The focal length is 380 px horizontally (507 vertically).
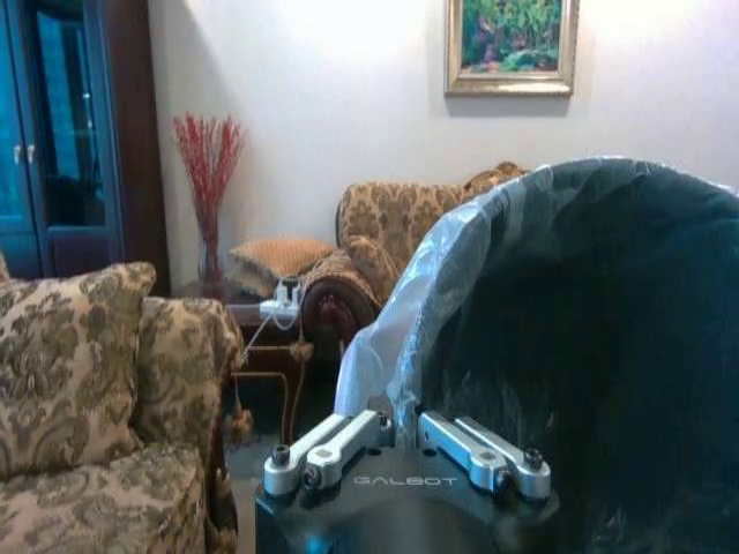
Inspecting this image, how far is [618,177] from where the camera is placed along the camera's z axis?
20.4 cm

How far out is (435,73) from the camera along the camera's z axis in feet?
7.54

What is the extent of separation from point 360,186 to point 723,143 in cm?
231.4

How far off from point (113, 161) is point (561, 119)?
2606mm

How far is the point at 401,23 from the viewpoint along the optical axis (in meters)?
2.26

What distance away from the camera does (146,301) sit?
1.07m

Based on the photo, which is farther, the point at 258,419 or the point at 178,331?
the point at 258,419

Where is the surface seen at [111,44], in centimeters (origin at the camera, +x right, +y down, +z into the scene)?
(-136.7, -90.9, 188.7)

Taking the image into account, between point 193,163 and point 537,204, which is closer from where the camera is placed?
point 537,204

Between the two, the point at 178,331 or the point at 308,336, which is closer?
the point at 178,331

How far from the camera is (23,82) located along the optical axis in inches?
72.85

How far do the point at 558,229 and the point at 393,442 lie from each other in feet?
0.45

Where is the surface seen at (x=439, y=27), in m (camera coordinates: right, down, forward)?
(0.388, -1.164, 2.264)

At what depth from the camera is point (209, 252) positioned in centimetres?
216.9

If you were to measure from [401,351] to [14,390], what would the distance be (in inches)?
43.41

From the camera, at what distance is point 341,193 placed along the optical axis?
2366mm

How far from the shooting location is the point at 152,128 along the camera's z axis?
2.23m
